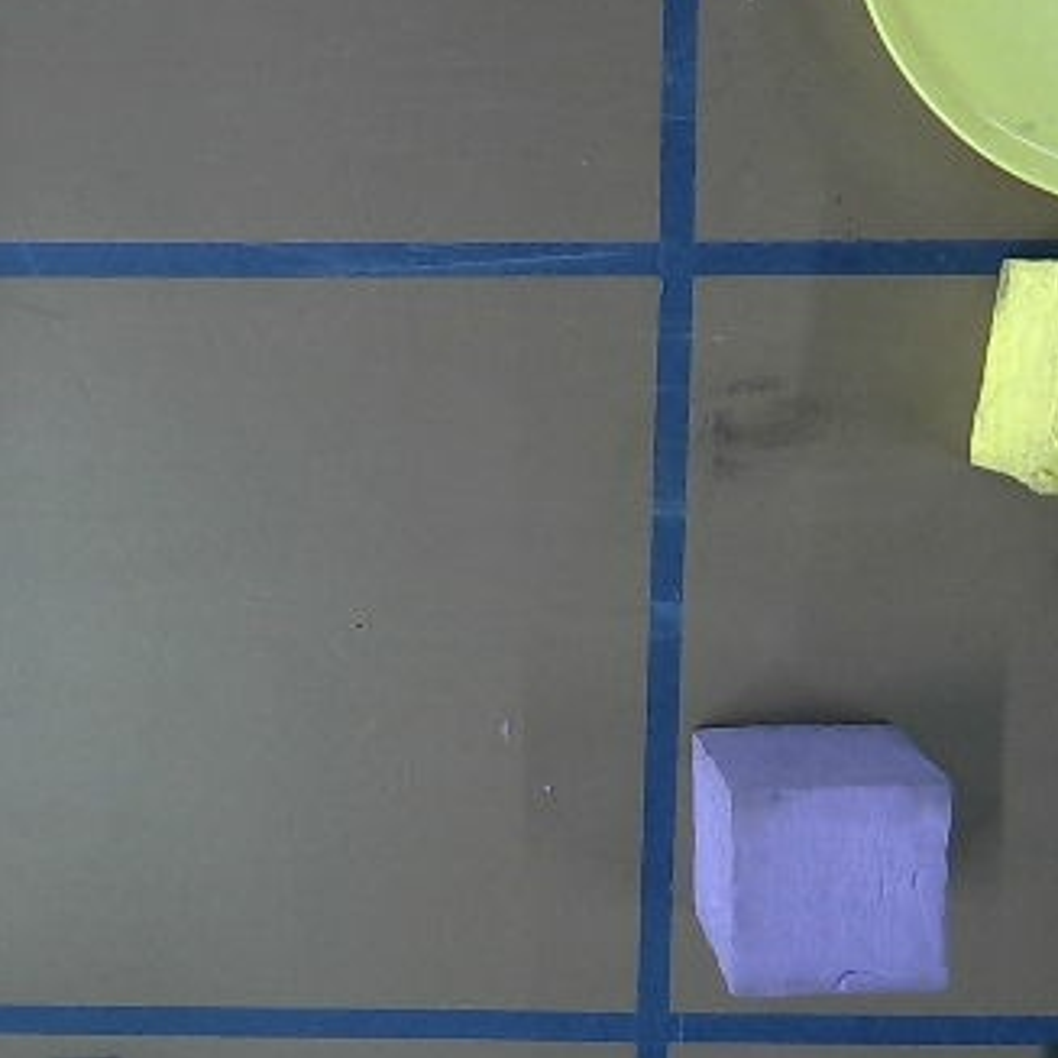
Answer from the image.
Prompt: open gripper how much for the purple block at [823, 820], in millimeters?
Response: 70 millimeters.

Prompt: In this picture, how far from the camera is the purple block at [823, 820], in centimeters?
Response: 39.5 centimeters.

